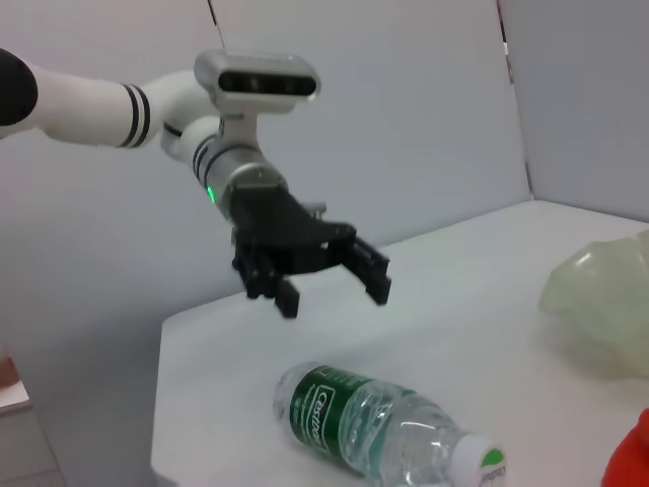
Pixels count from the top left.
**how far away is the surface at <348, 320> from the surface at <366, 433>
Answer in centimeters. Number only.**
31.0

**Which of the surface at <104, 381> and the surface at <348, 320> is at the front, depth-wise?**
surface at <348, 320>

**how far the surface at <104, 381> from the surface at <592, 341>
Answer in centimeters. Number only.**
68.3

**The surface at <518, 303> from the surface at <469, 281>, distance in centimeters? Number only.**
10.0

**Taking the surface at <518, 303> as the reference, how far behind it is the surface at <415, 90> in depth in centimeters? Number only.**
28.3

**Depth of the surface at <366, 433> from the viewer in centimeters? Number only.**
39.4

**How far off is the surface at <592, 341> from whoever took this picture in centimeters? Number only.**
51.7

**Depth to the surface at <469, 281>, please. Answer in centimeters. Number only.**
72.1

